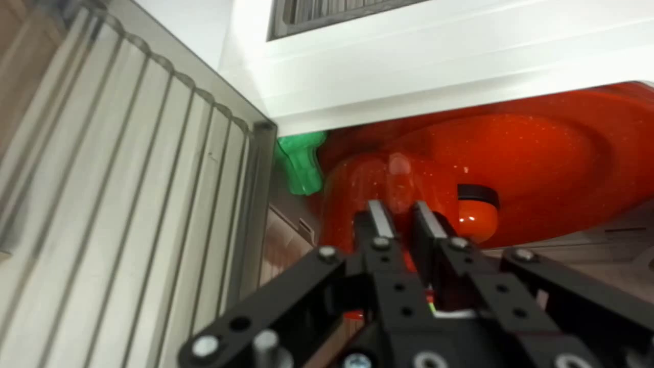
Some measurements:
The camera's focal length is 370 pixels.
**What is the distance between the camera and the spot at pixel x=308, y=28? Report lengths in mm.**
Around 216 millimeters.

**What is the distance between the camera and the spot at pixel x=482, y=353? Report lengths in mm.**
Around 85 millimeters.

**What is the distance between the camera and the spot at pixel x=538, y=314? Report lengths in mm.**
Around 89 millimeters.

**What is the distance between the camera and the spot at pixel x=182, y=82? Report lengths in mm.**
Around 165 millimeters.

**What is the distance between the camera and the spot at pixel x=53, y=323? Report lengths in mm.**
Around 112 millimeters.

